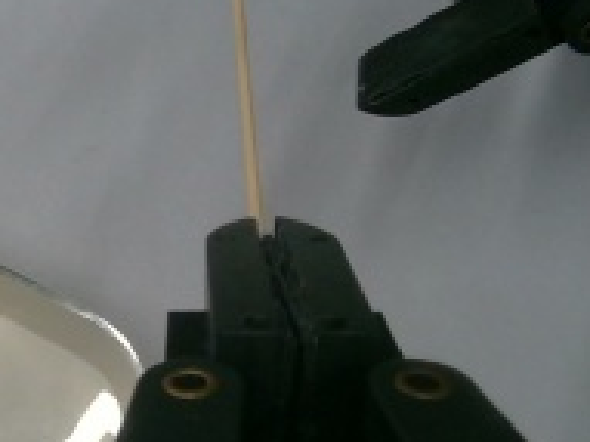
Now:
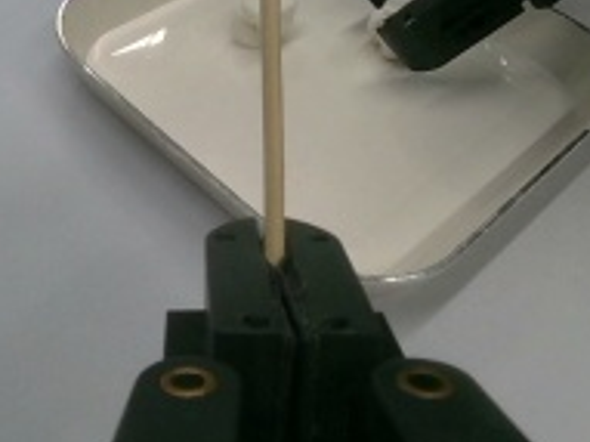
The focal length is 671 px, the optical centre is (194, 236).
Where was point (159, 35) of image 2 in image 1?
out of view
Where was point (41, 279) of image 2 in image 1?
out of view
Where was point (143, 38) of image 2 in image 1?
out of view
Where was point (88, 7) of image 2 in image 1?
out of view
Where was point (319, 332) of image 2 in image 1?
on the gripper
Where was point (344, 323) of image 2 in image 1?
on the gripper
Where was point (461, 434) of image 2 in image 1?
on the gripper
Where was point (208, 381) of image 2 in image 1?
on the gripper
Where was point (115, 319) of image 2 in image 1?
out of view
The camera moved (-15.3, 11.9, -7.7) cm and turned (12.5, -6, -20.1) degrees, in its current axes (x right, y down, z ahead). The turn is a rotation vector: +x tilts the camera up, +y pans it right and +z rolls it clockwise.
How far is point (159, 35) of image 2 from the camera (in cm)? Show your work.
In image 1: out of view, so can't triangulate
Depth ≈ 23.8 cm
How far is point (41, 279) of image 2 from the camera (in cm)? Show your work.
In image 1: out of view, so can't triangulate
Depth ≈ 17.7 cm
